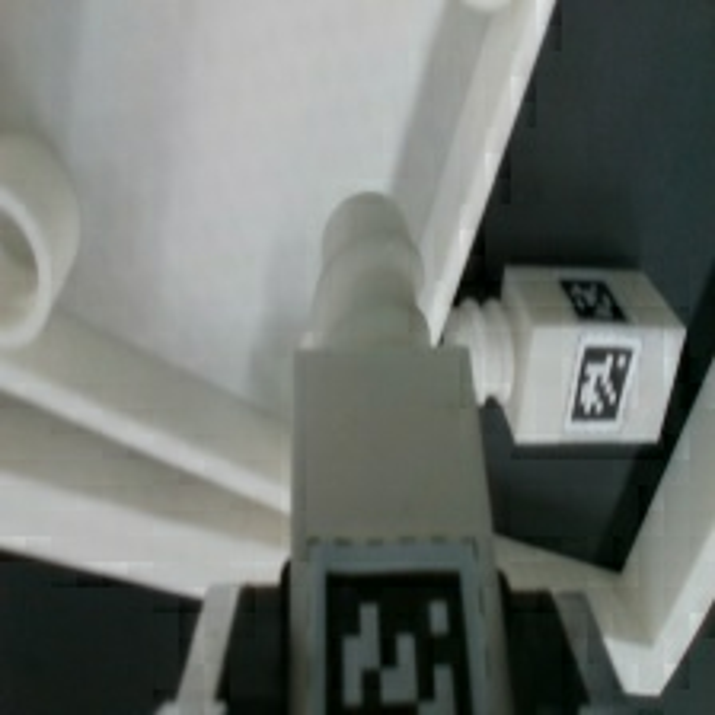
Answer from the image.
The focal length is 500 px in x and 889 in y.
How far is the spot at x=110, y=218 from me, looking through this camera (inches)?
7.1 inches

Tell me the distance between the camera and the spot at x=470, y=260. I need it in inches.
8.2 inches

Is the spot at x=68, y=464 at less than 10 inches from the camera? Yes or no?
yes

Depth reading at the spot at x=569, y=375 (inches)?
7.8 inches

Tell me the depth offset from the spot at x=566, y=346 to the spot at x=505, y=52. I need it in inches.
-1.2 inches

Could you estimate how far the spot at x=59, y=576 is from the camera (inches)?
9.1 inches

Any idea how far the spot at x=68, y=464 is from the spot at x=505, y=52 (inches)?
6.9 inches

